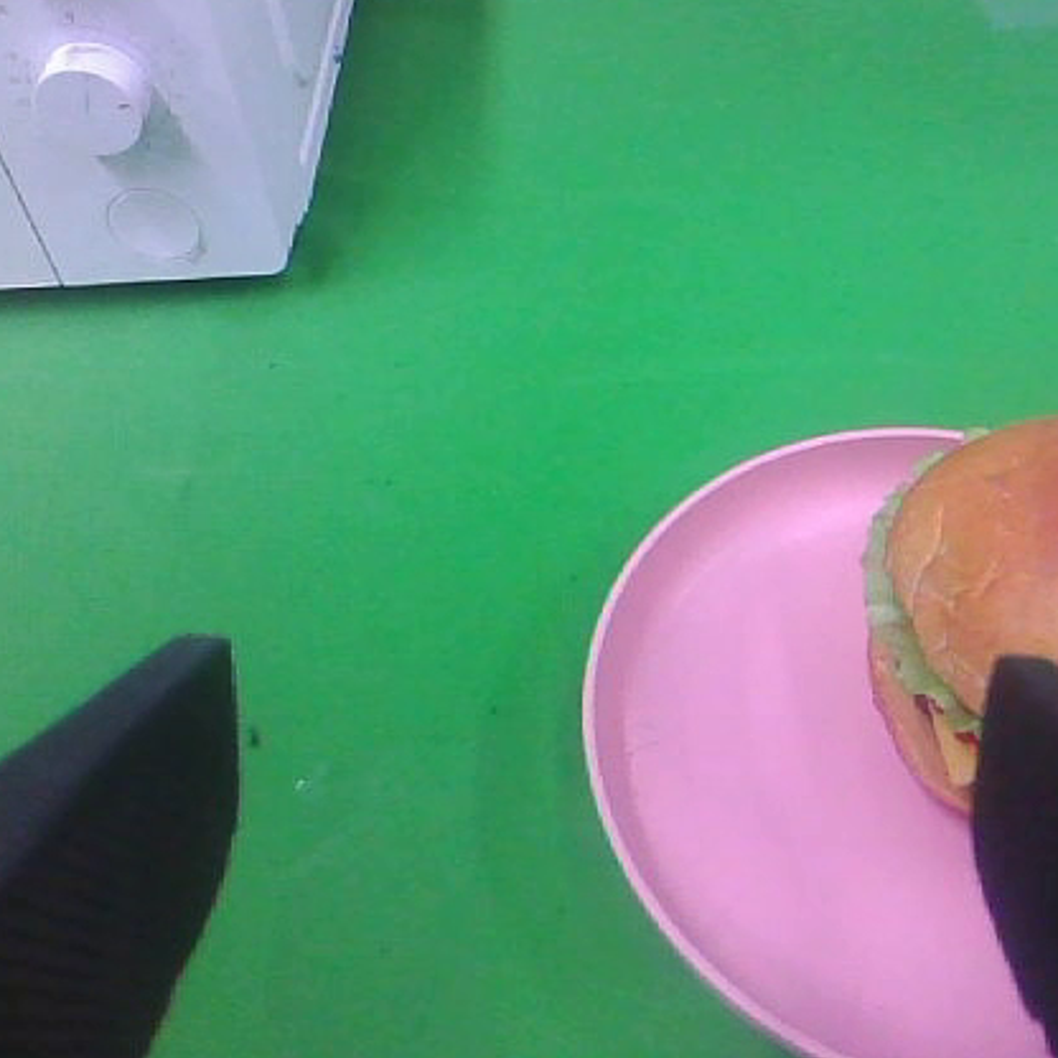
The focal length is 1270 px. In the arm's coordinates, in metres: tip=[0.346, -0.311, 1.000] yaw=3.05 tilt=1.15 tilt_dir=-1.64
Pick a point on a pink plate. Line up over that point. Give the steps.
Pink plate: pixel (743, 759)
Going straight down, the gripper lands: below the image
Offset right in the image ≈ 0.034 m
Offset up in the image ≈ 0.133 m
Image right, in the arm's axes = (cos(yaw), sin(yaw)) = (cos(3.05), sin(3.05)) = (-0.996, 0.091)
Image up, in the arm's axes = (-sin(yaw), cos(yaw)) = (-0.091, -0.996)
Move = offset right * image right + offset up * image up = 0.034 * (-0.996, 0.091) + 0.133 * (-0.091, -0.996) = (-0.046, -0.129) m
New position = tip + move = (0.346, -0.311) + (-0.046, -0.129) = (0.300, -0.440) m
Length of the move = sqrt((-0.046)^2 + (-0.129)^2) = 0.137 m
Lined up before moving (within 0.02 m)? 0.137 >= 0.02, so no
